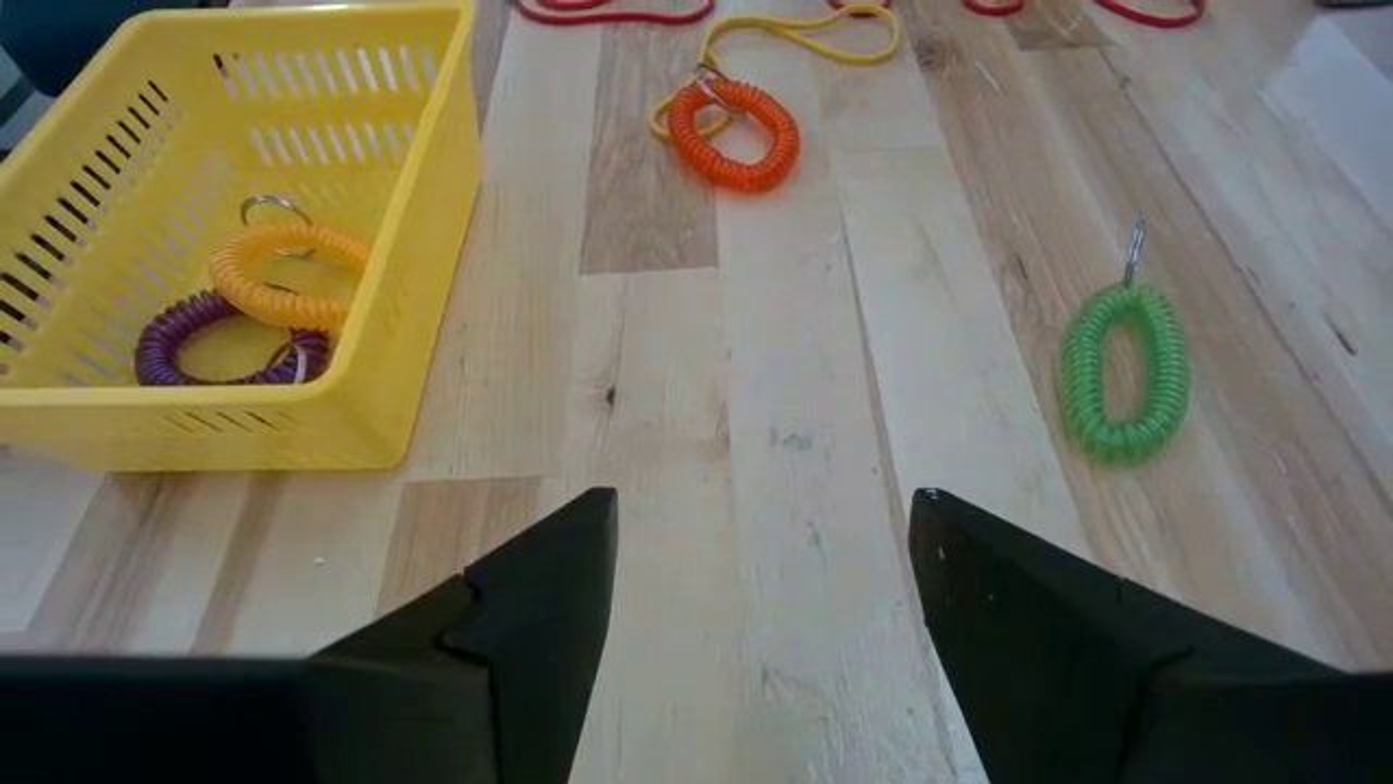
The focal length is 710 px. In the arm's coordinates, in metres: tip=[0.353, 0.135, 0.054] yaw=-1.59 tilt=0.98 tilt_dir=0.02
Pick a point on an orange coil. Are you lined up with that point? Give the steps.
Orange coil: at (752, 177)
Spot straight below the gripper: (760, 644)
Offset right in the image ≈ 0.004 m
Offset up in the image ≈ 0.157 m
Image right, in the arm's axes = (cos(yaw), sin(yaw)) = (cos(-1.59), sin(-1.59)) = (-0.019, -1.000)
Image up, in the arm's axes = (-sin(yaw), cos(yaw)) = (1.000, -0.019)
Move = offset right × image right + offset up × image up = 0.004 × (-0.019, -1.000) + 0.157 × (1.000, -0.019) = (0.157, -0.007) m
New position = tip + move = (0.353, 0.135) + (0.157, -0.007) = (0.510, 0.128) m
Length of the move = √(0.157² + (-0.007)²) = 0.157 m
Lined up (within 0.02 m)? 0.157 ≥ 0.02, so no
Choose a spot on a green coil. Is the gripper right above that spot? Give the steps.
Green coil: at (1119, 443)
Spot straight below the gripper: (760, 644)
Offset right in the image ≈ 0.097 m
Offset up in the image ≈ 0.049 m
Image right, in the arm's axes = (cos(yaw), sin(yaw)) = (cos(-1.59), sin(-1.59)) = (-0.019, -1.000)
Image up, in the arm's axes = (-sin(yaw), cos(yaw)) = (1.000, -0.019)
Move = offset right × image right + offset up × image up = 0.097 × (-0.019, -1.000) + 0.049 × (1.000, -0.019) = (0.047, -0.098) m
New position = tip + move = (0.353, 0.135) + (0.047, -0.098) = (0.400, 0.037) m
Length of the move = √(0.047² + (-0.098)²) = 0.109 m
Lined up (within 0.02 m)? 0.109 ≥ 0.02, so no
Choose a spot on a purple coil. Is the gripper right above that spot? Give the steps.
Purple coil: at (301, 358)
Spot straight below the gripper: (760, 644)
Offset right in the image ≈ -0.126 m
Offset up in the image ≈ 0.076 m
Image right, in the arm's axes = (cos(yaw), sin(yaw)) = (cos(-1.59), sin(-1.59)) = (-0.019, -1.000)
Image up, in the arm's axes = (-sin(yaw), cos(yaw)) = (1.000, -0.019)
Move = offset right × image right + offset up × image up = -0.126 × (-0.019, -1.000) + 0.076 × (1.000, -0.019) = (0.078, 0.125) m
New position = tip + move = (0.353, 0.135) + (0.078, 0.125) = (0.431, 0.260) m
Length of the move = √(0.078² + 0.125²) = 0.147 m
Lined up (within 0.02 m)? 0.147 ≥ 0.02, so no
